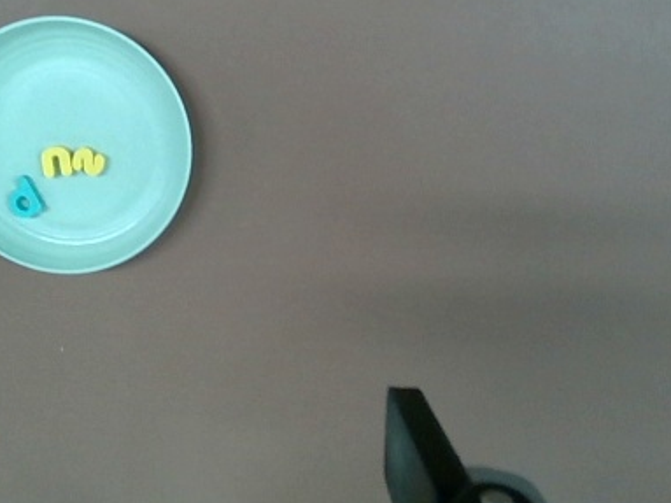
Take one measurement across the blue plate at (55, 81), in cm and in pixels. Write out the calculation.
True span ~ 19.9 cm
Opposite edges: (63, 16), (63, 272)
Apparent span = 272 - 16 = 256 px
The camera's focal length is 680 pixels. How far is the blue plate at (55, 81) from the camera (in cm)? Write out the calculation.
Depth = focal length * true span / apparent span = 680 * 19.9 / 256 = 52.9 cm
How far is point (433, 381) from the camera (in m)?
0.567
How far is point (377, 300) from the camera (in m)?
0.556
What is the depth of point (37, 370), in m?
0.575
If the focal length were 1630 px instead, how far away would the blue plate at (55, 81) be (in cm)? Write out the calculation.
Depth = focal length * true span / apparent span = 1630 * 19.9 / 256 = 126.7 cm
